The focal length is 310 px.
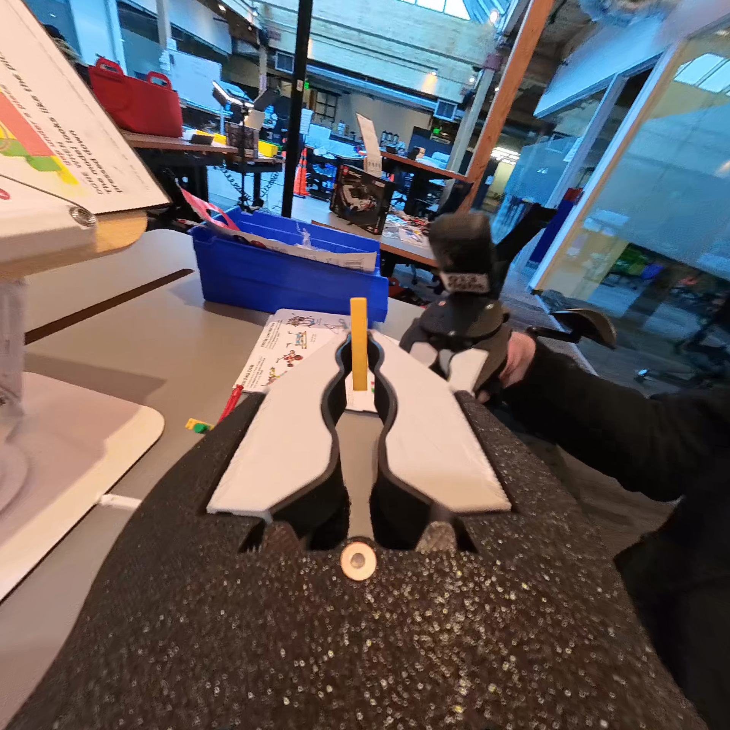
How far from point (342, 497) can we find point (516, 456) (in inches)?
8.72

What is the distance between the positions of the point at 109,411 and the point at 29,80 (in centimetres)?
23.7

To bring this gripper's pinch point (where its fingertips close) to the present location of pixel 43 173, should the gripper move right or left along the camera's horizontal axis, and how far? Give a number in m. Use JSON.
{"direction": "left", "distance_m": 0.192}

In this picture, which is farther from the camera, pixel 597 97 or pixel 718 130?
pixel 597 97

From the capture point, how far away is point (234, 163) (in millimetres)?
2651

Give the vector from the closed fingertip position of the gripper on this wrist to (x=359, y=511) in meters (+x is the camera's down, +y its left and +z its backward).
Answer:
(0.141, 0.005, -0.111)

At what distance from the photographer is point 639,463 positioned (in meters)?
0.355

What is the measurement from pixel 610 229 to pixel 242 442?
466.8 cm

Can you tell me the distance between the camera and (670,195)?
3.022 meters

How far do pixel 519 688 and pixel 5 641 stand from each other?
0.260 m

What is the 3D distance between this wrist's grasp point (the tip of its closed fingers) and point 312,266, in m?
0.320

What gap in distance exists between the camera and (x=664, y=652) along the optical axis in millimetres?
238

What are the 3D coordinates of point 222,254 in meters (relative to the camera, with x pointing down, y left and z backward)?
(-0.153, 0.197, -0.424)

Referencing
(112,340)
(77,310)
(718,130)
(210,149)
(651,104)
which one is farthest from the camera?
(651,104)

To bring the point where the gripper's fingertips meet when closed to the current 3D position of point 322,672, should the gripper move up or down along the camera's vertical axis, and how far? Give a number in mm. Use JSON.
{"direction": "down", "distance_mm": 56}

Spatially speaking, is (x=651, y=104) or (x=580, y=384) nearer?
(x=580, y=384)

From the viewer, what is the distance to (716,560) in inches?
9.54

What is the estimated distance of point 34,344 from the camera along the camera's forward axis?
0.322m

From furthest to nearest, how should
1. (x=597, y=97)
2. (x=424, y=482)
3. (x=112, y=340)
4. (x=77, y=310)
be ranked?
1. (x=597, y=97)
2. (x=77, y=310)
3. (x=112, y=340)
4. (x=424, y=482)

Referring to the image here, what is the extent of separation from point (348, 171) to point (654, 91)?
3.339m

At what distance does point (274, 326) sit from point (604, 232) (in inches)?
176.03

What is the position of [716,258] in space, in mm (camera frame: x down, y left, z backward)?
(-952, -3134, -2734)

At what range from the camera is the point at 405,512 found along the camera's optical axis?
7.1cm

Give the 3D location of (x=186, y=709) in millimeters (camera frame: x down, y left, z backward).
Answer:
(42, 22, -37)

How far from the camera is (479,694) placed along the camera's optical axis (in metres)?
0.038

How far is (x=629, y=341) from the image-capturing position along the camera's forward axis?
3.313 metres

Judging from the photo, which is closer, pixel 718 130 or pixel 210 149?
pixel 210 149
